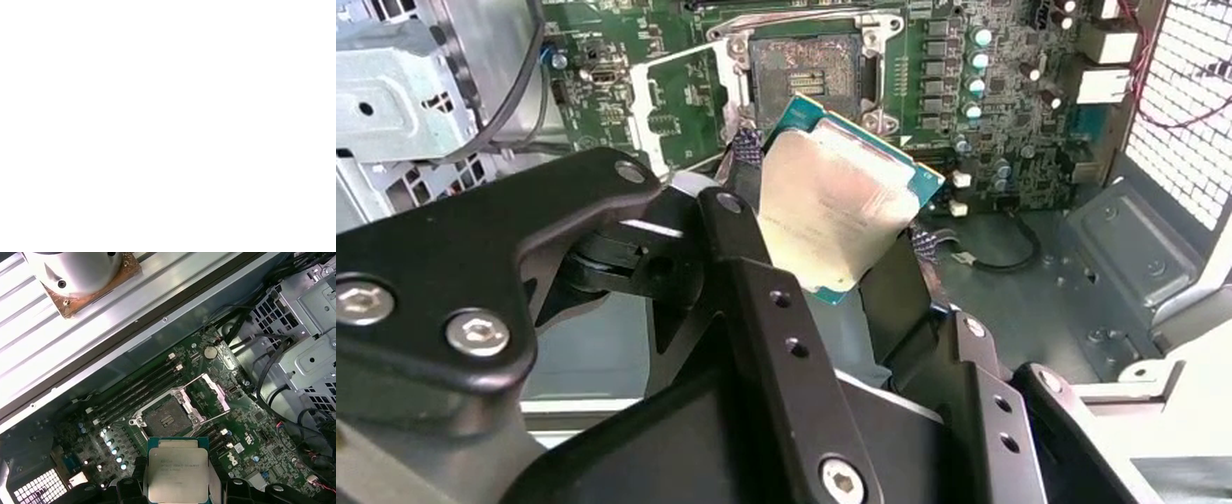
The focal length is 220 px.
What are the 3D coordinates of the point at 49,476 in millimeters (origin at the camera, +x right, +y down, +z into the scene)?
(-153, 127, 272)

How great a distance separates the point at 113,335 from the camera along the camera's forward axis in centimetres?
18.7

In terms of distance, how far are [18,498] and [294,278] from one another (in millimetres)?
398

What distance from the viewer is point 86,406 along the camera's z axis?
331mm

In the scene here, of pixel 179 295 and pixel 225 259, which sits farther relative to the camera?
pixel 225 259

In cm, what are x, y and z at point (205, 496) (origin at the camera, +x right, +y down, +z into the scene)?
(2.6, 8.3, 14.8)

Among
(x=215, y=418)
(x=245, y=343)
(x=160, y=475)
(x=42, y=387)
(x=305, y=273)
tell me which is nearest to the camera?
(x=160, y=475)

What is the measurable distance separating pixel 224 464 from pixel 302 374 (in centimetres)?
17.0

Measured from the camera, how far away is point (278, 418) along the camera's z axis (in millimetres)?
326

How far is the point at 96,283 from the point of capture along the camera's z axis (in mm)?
340

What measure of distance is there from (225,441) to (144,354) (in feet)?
0.562

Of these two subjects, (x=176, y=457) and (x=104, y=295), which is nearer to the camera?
(x=176, y=457)

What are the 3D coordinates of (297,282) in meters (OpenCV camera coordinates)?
(0.158, -0.117, 0.263)

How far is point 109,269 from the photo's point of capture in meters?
0.338

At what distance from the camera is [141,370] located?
1.096ft

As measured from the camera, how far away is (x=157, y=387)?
33.2cm

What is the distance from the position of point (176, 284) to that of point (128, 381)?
18.3 centimetres

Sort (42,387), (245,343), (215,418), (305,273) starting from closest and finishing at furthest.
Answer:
(42,387)
(305,273)
(215,418)
(245,343)

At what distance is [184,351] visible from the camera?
1.110ft

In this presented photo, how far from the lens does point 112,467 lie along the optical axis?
1.058 ft

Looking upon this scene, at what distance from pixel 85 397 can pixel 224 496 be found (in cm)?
25.0

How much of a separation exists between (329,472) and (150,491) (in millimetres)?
308

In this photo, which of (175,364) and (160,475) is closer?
(160,475)
